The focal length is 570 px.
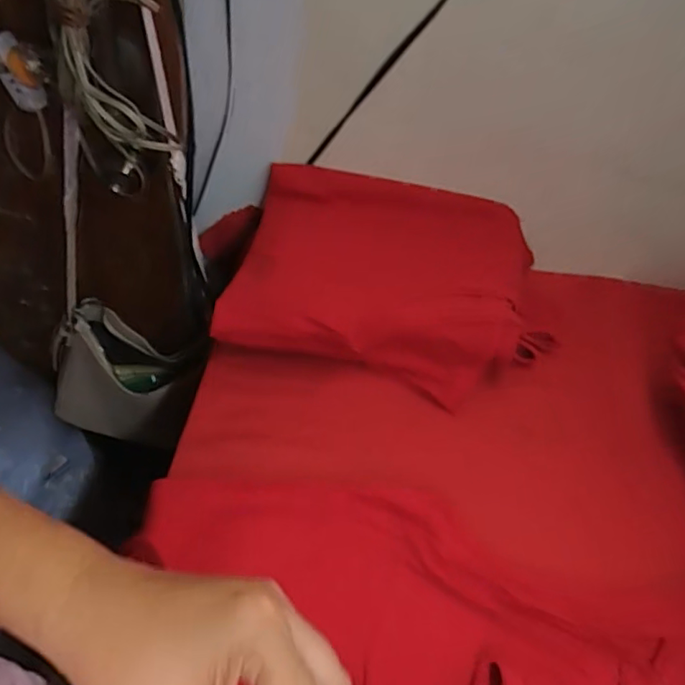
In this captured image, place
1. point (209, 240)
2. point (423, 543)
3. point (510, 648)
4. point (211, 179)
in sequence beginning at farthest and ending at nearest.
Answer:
point (209, 240)
point (211, 179)
point (423, 543)
point (510, 648)

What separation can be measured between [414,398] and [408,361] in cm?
4.3

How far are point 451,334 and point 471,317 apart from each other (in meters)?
0.031

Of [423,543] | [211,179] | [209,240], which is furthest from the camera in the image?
[209,240]

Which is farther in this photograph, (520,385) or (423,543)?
(520,385)

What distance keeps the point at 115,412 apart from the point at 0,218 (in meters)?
0.313

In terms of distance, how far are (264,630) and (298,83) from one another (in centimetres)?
62.9

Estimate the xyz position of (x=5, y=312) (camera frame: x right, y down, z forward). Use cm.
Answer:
(-53.4, -4.7, 90.6)

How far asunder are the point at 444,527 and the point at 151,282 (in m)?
0.552

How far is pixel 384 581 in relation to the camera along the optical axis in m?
0.514

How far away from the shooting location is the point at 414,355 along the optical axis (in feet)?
2.181

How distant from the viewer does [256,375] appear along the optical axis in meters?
0.661

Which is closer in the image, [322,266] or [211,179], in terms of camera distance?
[322,266]

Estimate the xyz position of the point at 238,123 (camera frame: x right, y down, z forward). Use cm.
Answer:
(-13.2, -28.0, 73.0)

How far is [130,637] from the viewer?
0.777ft

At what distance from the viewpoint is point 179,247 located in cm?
81.7

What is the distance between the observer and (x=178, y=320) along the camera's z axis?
867mm

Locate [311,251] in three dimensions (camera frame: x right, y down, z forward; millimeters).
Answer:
(-37, -107, 675)

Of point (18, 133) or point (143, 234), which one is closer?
point (18, 133)

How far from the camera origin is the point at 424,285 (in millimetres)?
670

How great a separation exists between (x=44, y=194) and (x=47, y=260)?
120 millimetres

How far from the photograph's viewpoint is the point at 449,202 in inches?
31.18

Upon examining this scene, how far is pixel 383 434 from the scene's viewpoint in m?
0.621
